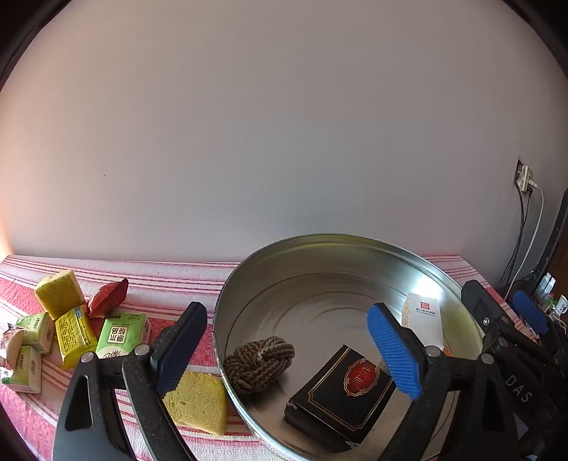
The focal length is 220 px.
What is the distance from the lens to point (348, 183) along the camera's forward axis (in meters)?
0.310

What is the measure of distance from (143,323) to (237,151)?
23.5 centimetres

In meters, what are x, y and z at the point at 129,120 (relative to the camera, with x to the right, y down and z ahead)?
(-0.218, -0.165, 0.216)

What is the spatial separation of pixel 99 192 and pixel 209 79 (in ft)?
0.829

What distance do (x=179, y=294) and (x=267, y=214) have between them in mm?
170

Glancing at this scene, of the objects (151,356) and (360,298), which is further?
(360,298)

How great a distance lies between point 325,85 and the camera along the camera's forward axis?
23.2cm

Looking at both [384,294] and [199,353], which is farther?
[384,294]

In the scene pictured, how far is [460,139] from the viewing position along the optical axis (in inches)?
11.04

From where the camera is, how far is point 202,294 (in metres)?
0.271

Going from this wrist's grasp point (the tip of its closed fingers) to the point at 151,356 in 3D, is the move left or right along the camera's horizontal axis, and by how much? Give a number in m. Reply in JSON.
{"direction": "left", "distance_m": 0.050}

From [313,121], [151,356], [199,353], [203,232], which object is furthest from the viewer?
[203,232]

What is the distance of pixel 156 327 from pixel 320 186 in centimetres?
28.7

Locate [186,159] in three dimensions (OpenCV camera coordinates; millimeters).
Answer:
(-134, -107, 263)

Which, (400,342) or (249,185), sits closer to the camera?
(400,342)

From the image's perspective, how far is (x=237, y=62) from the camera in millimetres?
203

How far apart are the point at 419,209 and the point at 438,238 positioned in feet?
0.357

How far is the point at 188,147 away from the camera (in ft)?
0.837

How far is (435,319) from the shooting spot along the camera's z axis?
189 millimetres

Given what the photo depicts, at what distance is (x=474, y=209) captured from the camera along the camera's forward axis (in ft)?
1.201

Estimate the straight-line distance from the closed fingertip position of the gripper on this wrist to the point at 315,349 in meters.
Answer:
0.119

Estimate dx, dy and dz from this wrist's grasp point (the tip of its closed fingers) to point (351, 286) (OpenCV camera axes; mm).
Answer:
(90, 32, 157)

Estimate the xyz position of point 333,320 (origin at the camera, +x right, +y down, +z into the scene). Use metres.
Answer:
(0.057, 0.098, 0.247)

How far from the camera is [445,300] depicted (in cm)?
22.6

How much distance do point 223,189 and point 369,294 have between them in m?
0.248

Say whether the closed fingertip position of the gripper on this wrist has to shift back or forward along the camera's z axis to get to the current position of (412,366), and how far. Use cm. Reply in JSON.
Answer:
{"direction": "back", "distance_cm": 6.9}

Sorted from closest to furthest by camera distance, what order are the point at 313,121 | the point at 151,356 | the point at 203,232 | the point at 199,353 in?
the point at 151,356, the point at 199,353, the point at 313,121, the point at 203,232
